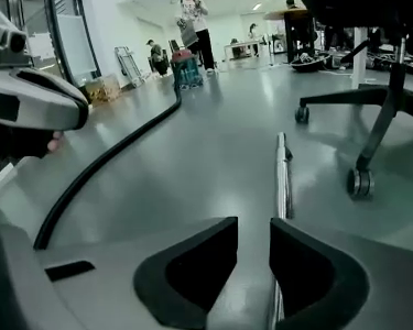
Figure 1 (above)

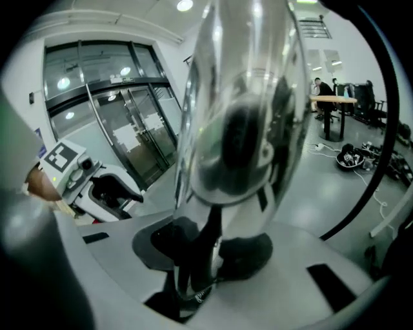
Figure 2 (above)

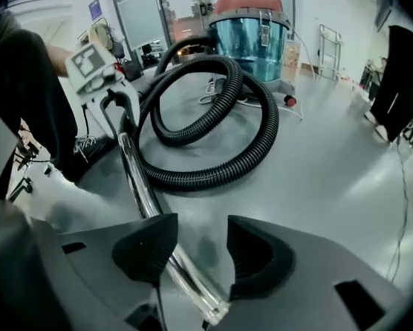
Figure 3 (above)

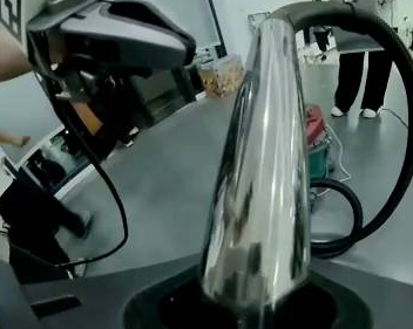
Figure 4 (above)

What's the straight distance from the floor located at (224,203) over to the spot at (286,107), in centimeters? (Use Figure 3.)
48.5 centimeters
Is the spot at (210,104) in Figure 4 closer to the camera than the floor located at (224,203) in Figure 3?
No
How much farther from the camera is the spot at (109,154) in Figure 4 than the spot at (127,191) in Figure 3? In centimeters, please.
225.5 centimeters
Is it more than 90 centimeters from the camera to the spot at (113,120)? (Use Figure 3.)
No
